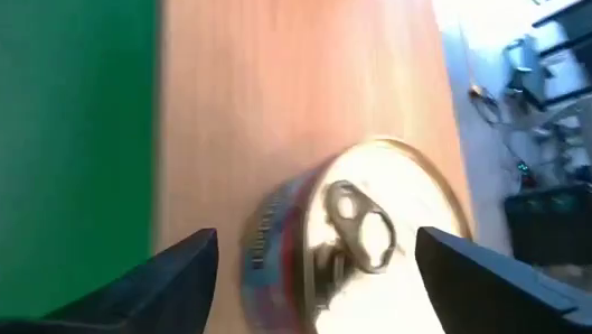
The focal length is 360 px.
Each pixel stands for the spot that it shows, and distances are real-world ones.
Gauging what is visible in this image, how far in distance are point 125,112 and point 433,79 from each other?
21.3 centimetres

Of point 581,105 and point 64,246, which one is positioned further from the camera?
point 581,105

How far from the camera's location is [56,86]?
0.24 meters

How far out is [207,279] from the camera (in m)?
0.09

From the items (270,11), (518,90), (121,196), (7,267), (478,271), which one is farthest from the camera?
(518,90)

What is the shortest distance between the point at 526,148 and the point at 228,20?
10.430 feet

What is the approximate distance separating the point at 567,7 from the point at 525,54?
1.987 ft

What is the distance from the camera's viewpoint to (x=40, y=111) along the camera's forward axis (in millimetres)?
226

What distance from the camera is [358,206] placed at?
0.385 feet

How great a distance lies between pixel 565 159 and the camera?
2.53m

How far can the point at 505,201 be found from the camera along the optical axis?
8.048 ft

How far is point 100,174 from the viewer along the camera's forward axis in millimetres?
238

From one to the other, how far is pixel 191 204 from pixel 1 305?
0.16m

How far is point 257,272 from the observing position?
4.65 inches

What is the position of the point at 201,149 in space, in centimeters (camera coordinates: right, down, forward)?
(-3.4, -0.6, 12.9)

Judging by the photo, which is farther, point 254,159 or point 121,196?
point 121,196

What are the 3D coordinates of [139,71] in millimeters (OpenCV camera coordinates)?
(-118, -72, 274)

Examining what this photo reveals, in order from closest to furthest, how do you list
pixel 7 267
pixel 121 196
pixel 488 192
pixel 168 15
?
pixel 168 15 → pixel 7 267 → pixel 121 196 → pixel 488 192

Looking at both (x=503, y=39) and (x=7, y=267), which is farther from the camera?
(x=503, y=39)

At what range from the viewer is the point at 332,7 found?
0.20 meters

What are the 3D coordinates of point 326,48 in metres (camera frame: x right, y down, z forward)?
(0.015, -0.059, 0.186)

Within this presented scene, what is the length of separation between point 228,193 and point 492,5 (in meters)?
3.95

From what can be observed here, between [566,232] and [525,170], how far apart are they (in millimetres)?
663
